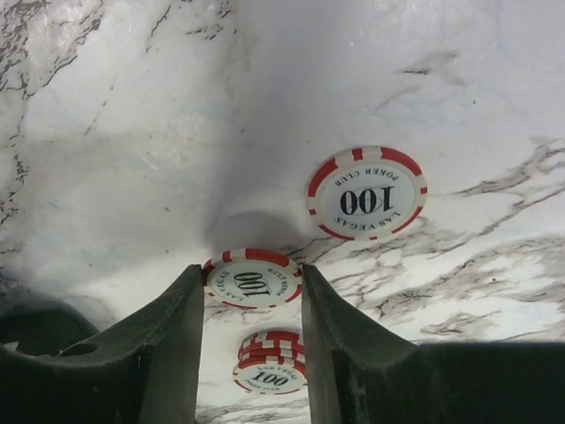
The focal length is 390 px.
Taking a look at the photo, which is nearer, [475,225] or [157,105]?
[157,105]

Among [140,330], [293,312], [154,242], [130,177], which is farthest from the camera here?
[293,312]

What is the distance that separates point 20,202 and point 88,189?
29 mm

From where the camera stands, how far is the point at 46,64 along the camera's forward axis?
107 millimetres

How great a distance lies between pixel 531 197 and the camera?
13.5 cm

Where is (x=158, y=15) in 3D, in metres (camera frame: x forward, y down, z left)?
(0.098, -0.049, 0.031)

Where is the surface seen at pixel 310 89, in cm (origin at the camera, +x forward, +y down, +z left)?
(11.1, -3.4, -0.8)

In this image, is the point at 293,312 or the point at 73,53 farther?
the point at 293,312

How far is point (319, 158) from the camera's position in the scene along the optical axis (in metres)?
0.126

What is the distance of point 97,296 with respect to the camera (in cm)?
18.3

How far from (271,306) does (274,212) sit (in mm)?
47

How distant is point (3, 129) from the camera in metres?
0.121

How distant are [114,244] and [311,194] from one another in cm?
8.4

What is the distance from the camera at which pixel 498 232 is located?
14.8 cm

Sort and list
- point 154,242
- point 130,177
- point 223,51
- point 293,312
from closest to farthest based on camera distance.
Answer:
point 223,51
point 130,177
point 154,242
point 293,312

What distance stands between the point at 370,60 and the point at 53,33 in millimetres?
84

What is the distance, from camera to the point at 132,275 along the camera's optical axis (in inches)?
6.71

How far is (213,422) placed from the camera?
0.294 m

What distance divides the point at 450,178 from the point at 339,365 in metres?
0.091

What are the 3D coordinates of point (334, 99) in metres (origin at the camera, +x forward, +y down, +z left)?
(0.113, -0.032, -0.015)

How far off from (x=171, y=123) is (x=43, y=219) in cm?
7.2

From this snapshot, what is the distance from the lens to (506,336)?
198 millimetres

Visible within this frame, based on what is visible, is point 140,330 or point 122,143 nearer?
point 140,330
